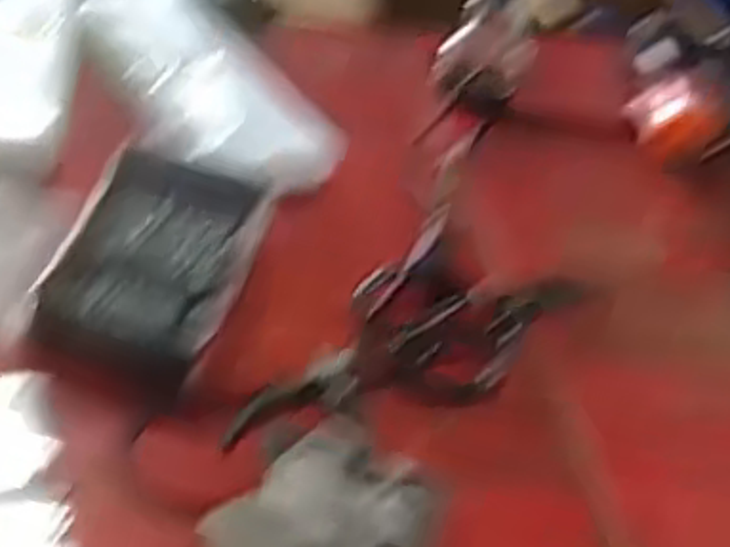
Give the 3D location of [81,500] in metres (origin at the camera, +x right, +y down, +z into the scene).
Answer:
(-0.170, 0.136, 0.635)

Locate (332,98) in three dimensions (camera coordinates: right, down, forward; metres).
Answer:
(-0.037, -0.163, 1.060)

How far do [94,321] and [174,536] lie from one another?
0.552 feet

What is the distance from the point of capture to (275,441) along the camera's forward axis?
71.7cm

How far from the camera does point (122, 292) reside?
75.6 centimetres

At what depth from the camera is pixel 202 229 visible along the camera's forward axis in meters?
0.826

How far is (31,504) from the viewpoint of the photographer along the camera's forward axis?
2.051 ft

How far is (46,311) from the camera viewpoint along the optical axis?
28.43 inches

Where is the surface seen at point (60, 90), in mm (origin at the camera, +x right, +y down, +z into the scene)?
(-255, -153, 899)

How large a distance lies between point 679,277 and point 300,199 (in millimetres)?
313

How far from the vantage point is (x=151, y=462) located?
674 mm

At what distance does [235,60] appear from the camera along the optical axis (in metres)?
0.986

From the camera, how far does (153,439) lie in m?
0.689

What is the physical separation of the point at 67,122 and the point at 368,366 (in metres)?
0.320

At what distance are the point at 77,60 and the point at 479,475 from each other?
49.2 cm

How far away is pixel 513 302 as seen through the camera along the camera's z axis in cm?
86.8
